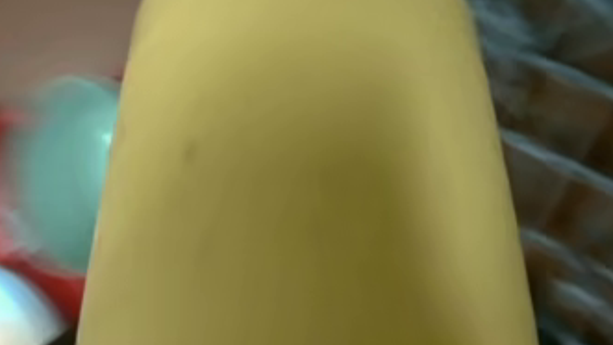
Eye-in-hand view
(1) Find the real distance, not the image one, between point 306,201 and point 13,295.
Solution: I'd say 0.428 metres.
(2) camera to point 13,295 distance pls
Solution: Roughly 0.438 metres from the viewpoint.
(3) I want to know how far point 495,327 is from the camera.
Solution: Around 0.077 metres.
